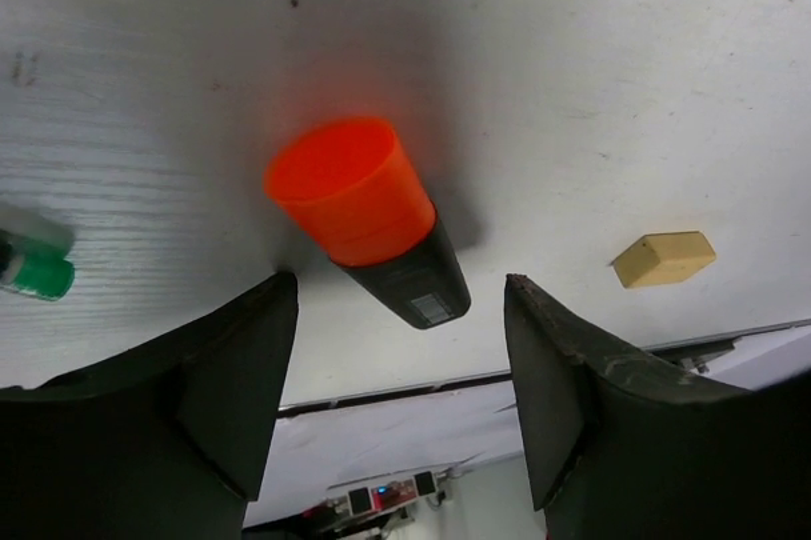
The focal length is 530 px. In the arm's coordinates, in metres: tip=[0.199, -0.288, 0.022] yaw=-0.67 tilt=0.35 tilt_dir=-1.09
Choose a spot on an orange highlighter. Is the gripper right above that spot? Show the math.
Orange highlighter: pixel (367, 220)
Going straight down, the gripper lands at: (398, 283)
Offset right in the image ≈ -0.007 m
Offset up in the image ≈ 0.049 m
Image right, in the arm's axes = (cos(yaw), sin(yaw)) = (cos(-0.67), sin(-0.67)) = (0.784, -0.621)
Image up, in the arm's axes = (-sin(yaw), cos(yaw)) = (0.621, 0.784)
Move = offset right × image right + offset up × image up = -0.007 × (0.784, -0.621) + 0.049 × (0.621, 0.784) = (0.025, 0.043) m
New position = tip + move = (0.199, -0.288) + (0.025, 0.043) = (0.224, -0.245) m
Distance to move = √(0.025² + 0.043²) = 0.050 m
Lined up (within 0.02 m)? 0.050 ≥ 0.02, so no
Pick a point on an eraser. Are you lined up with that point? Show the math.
Eraser: pixel (663, 259)
Going straight down, the gripper lands at: (398, 283)
Offset right in the image ≈ 0.099 m
Offset up in the image ≈ -0.036 m, after correcting for the viewing angle (in raw pixels, the point is above the landing spot)
Image right, in the arm's axes = (cos(yaw), sin(yaw)) = (cos(-0.67), sin(-0.67)) = (0.784, -0.621)
Image up, in the arm's axes = (-sin(yaw), cos(yaw)) = (0.621, 0.784)
Move = offset right × image right + offset up × image up = 0.099 × (0.784, -0.621) + (-0.036) × (0.621, 0.784) = (0.055, -0.090) m
New position = tip + move = (0.199, -0.288) + (0.055, -0.090) = (0.254, -0.378) m
Distance to move = √(0.055² + (-0.090)²) = 0.105 m
Lined up (within 0.02 m)? 0.105 ≥ 0.02, so no
